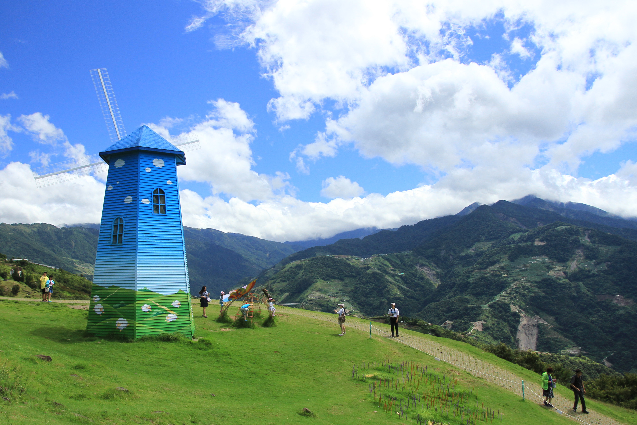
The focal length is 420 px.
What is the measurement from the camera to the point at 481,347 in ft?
101

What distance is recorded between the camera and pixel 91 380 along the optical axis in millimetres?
11955

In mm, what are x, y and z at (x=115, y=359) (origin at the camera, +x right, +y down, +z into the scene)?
(-7911, 5766, 15965)

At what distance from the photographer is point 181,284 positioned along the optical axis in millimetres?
21199

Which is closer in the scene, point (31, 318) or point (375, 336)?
point (31, 318)

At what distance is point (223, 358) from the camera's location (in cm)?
1811

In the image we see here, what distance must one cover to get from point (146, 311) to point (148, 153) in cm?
811

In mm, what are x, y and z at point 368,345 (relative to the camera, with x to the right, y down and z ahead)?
(2691, 7254, 22663)

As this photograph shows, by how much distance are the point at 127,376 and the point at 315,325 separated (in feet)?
50.0

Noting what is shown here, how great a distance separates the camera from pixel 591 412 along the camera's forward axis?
18.5 metres

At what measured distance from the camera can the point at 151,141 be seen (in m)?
22.0

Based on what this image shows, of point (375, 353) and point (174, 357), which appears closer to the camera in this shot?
point (174, 357)

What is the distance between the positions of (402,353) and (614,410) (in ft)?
32.3

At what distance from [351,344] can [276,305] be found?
55.3 feet

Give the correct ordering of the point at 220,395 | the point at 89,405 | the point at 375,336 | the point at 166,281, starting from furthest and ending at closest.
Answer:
the point at 375,336 → the point at 166,281 → the point at 220,395 → the point at 89,405

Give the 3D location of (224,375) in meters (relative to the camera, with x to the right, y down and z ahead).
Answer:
(-3.72, 6.42, 16.23)

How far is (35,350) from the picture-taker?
13.4m

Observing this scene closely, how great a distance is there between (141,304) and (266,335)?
7.04 meters

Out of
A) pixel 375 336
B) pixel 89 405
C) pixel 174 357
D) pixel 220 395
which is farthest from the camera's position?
pixel 375 336

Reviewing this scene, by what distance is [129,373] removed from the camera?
14.5 metres

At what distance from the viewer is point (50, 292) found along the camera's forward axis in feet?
91.6

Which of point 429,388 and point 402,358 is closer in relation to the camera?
point 429,388

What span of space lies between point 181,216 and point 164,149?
12.0 feet
